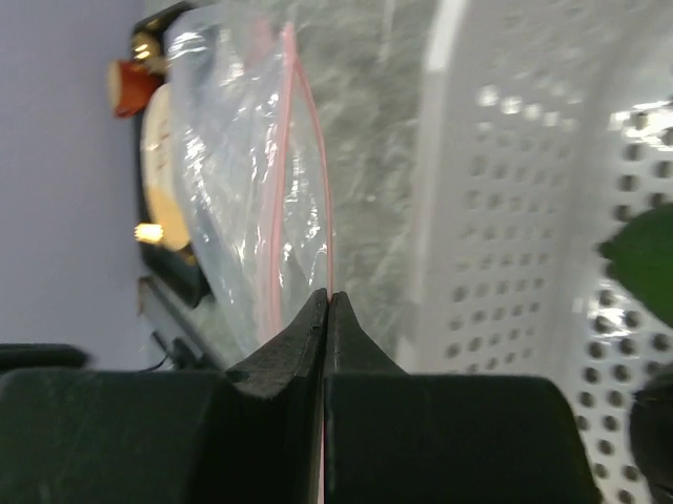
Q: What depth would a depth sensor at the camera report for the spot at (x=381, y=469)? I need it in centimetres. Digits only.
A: 2.9
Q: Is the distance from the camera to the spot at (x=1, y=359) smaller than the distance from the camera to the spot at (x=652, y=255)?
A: No
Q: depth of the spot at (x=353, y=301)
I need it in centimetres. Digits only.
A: 30.5
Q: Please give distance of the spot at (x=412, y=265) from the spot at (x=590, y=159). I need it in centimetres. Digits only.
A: 9.1
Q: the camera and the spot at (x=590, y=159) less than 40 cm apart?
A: Yes
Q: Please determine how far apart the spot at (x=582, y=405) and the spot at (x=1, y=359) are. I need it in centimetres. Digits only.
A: 24.1
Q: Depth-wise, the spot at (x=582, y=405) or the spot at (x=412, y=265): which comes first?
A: spot at (x=412, y=265)
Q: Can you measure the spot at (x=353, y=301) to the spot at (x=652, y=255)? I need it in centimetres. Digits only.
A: 20.4
